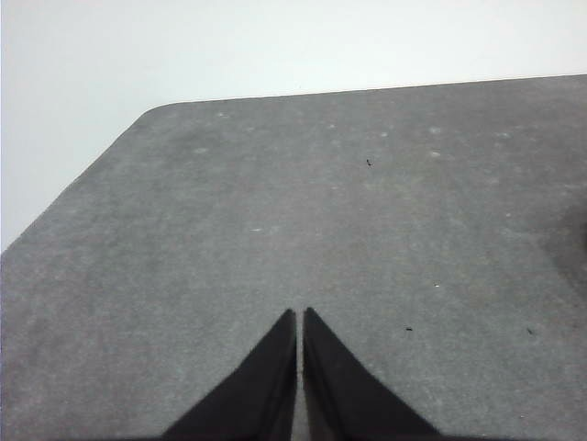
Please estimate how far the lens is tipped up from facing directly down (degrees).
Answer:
57°
